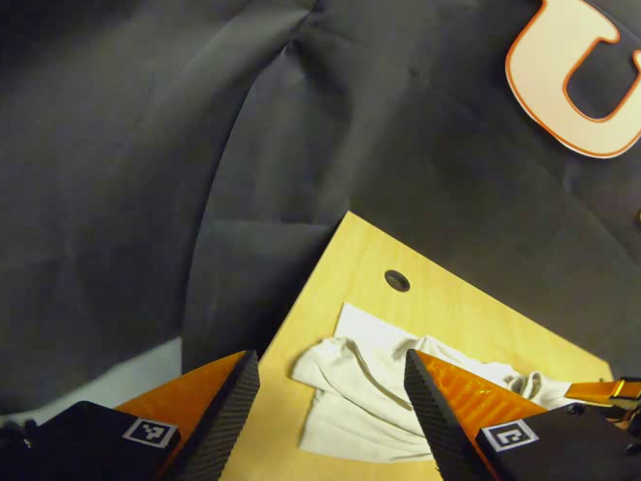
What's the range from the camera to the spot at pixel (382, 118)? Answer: ~0.468 m
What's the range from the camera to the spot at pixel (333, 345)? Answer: ~0.361 m
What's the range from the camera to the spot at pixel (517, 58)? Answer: ~0.330 m
